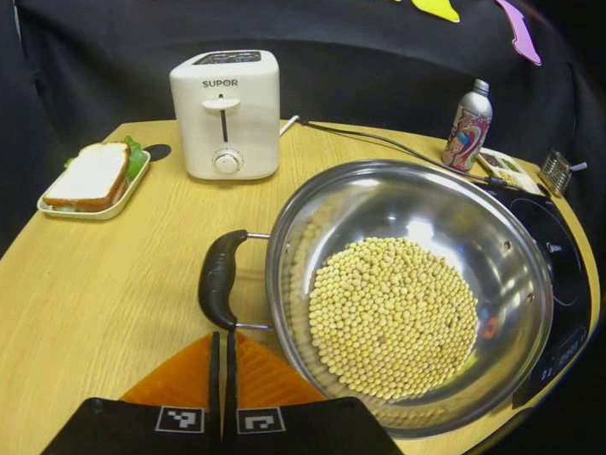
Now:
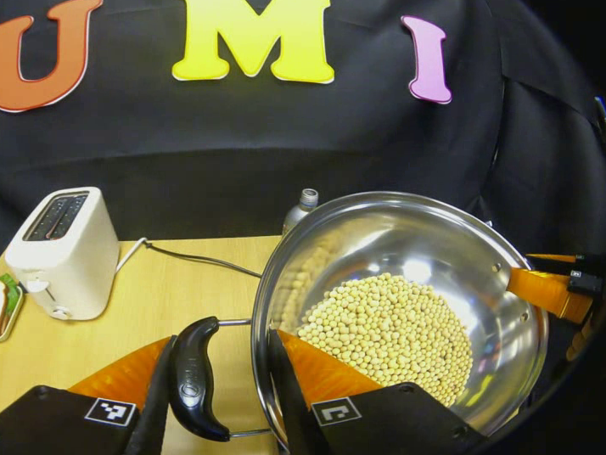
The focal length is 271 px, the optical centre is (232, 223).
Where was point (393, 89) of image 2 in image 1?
[501, 42]
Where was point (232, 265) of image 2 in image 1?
[404, 147]
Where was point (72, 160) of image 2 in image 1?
[216, 39]
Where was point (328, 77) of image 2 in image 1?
[455, 18]
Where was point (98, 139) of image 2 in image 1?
[250, 23]
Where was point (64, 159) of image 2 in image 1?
[208, 38]
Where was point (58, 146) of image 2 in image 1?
[202, 25]
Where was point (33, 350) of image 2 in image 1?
[162, 221]
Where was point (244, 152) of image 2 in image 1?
[393, 60]
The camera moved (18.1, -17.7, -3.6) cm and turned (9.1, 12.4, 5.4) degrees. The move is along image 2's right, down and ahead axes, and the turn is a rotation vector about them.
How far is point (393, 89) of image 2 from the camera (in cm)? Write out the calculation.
In image 1: (501, 42)
Lens distortion: too large to triangulate
Depth by eye ≈ 48.5 cm
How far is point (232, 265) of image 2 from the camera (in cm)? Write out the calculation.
In image 1: (404, 147)
Lens distortion: too large to triangulate
Depth by eye ≈ 48.0 cm
